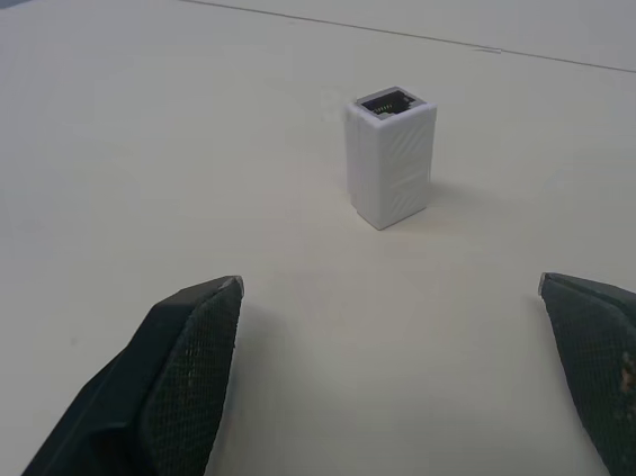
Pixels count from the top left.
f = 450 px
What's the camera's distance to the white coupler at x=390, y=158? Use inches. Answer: 4.5 inches
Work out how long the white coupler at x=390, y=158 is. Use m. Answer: 0.038 meters
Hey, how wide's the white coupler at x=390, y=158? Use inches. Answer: 0.9 inches
